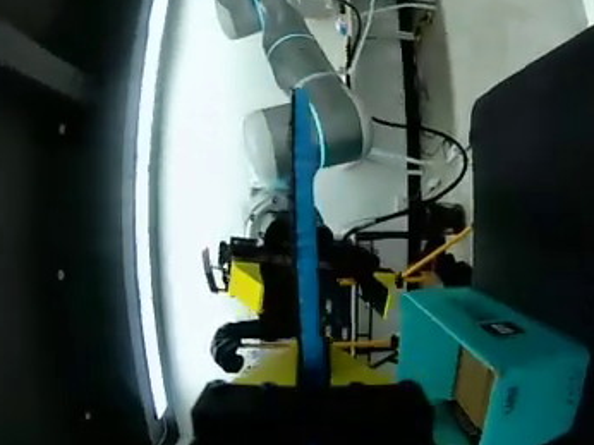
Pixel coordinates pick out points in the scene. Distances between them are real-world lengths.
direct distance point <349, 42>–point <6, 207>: 308 centimeters
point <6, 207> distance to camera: 219 centimeters
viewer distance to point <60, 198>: 296 centimeters
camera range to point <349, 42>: 264 centimeters
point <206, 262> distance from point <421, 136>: 216 centimeters
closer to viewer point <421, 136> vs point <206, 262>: Point <206, 262>
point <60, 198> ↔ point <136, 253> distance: 102 centimeters
